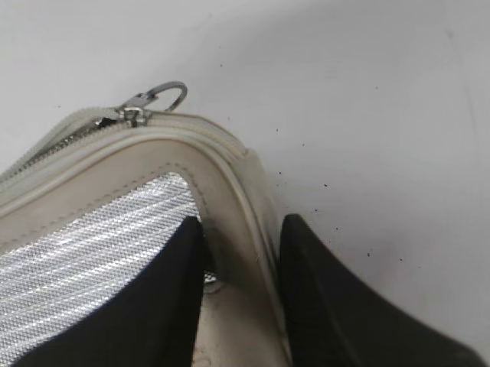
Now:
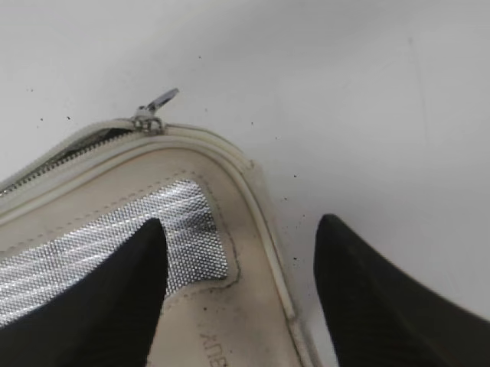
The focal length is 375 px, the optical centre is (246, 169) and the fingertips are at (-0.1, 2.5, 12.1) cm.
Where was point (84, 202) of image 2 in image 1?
[68, 199]
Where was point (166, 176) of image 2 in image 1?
[151, 169]
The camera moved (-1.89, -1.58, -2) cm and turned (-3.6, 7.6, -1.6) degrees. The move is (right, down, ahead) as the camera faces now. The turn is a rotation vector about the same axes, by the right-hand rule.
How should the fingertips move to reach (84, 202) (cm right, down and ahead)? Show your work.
Same point in image 1: (68, 199)
Lens distortion: small
With the camera's turn undone = (68, 199) rotated by (3.6, -7.6, 1.6) degrees = (3, 171)
Shift in x = 3 - 84 = -81 px
Pixels from centre = 3 - 246 = -243 px
Depth = (focal length × move right - pixels from centre × move ahead) / shift = (375 × (-1.89) - (-243) × (-2)) / (-81) = (-708.75 - 486) / (-81) = -1194.75 / (-81) = 14.8 cm
Right of the camera = (x - centre x) × depth / focal length = (84 - 246) × 14.8 / 375 = -6.4 cm
Down from the camera = (y - centre y) × depth / focal length = (202 - 169) × 14.8 / 375 = 1.3 cm
From the fingertips = (right, down, depth) - fingertips = (-6.4, 1.3, 14.8) - (-0.1, 2.5, 12.1) = (-6.3, -1.2, 2.7) cm
Between the fingers? no
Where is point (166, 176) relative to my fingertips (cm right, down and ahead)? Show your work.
Same point in image 1: (151, 169)
Lens distortion: small
With the camera's turn undone = (151, 169) rotated by (3.6, -7.6, 1.6) degrees = (96, 141)
Shift in x = 96 - 166 = -70 px
Pixels from centre = 96 - 246 = -150 px
Depth = (focal length × move right - pixels from centre × move ahead) / shift = (375 × (-1.89) - (-150) × (-2)) / (-70) = (-708.75 - 300) / (-70) = -1008.75 / (-70) = 14.4 cm
Right of the camera = (x - centre x) × depth / focal length = (166 - 246) × 14.4 / 375 = -3.1 cm
Down from the camera = (y - centre y) × depth / focal length = (176 - 169) × 14.4 / 375 = 0.3 cm
From the fingertips = (right, down, depth) - fingertips = (-3.1, 0.3, 14.4) - (-0.1, 2.5, 12.1) = (-3.0, -2.2, 2.3) cm
Between the fingers? no
